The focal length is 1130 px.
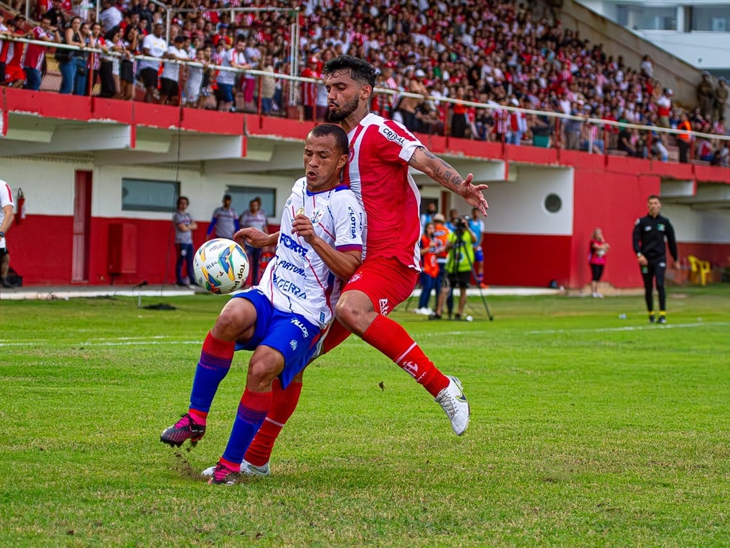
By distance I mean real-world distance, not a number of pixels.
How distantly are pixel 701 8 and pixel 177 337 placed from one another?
5073cm

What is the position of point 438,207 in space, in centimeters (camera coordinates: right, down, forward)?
(231, -209, 3528)

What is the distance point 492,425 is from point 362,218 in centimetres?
250

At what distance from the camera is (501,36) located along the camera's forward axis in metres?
35.9

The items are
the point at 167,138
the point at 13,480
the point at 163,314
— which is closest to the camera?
the point at 13,480

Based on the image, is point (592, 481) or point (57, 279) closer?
point (592, 481)

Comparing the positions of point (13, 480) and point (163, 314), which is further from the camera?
point (163, 314)

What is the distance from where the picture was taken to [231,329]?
5.85 meters

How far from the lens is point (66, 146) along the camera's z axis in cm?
2369

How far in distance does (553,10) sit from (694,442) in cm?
3565

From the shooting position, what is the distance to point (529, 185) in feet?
112

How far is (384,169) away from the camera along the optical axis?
6.36m

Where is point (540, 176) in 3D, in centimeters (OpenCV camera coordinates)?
(524, -292, 3373)

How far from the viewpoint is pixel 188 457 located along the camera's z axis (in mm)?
6459

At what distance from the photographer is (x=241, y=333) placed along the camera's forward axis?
5.91 meters

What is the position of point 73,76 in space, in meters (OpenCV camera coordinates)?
(-5.37, -3.64, 20.76)

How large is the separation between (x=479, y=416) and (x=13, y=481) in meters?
3.93

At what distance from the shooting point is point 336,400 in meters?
9.14

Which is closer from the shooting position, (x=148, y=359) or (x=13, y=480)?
(x=13, y=480)

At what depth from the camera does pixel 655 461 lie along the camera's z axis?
6.69 m

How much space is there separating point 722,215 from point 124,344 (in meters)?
35.4

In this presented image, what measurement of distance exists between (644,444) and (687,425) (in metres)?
1.07

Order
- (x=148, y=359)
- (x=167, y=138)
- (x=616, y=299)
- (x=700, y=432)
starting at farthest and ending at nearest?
(x=616, y=299) → (x=167, y=138) → (x=148, y=359) → (x=700, y=432)
